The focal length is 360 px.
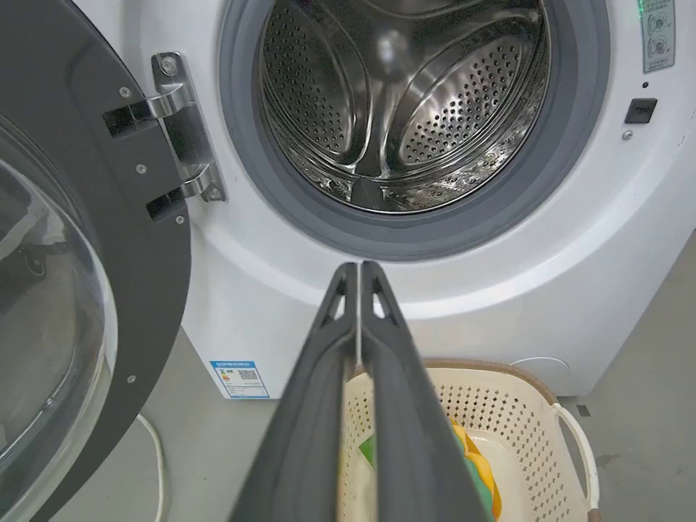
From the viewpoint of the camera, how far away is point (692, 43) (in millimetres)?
248

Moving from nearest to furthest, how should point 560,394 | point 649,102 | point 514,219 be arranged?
1. point 649,102
2. point 514,219
3. point 560,394

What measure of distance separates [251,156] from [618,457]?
669 mm

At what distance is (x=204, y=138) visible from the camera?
33.9 cm

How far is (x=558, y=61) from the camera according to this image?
0.29m

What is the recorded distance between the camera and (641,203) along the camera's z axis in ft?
1.07

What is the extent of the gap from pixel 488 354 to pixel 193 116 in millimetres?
465

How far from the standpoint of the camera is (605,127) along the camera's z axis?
0.30 m

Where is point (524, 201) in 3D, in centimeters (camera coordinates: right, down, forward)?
(18.4, -6.3, 35.7)

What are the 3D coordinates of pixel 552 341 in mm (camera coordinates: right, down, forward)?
(279, 111, 468)

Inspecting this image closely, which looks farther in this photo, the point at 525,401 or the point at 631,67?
the point at 525,401

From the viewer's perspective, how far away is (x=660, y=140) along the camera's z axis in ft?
0.99

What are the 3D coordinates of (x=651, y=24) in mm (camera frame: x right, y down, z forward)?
(239, -187, 248)

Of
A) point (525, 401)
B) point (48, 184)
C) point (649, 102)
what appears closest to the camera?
point (48, 184)

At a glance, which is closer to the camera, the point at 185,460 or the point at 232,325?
the point at 232,325

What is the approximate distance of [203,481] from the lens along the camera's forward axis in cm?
55.5

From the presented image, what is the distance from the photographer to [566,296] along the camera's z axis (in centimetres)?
41.1

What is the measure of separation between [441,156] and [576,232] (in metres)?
0.18

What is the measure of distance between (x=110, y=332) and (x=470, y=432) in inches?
20.43

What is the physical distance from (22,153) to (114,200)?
0.06 meters

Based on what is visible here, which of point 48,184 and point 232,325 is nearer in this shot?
point 48,184

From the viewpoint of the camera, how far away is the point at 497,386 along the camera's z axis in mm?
494

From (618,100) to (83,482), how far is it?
23.08 inches
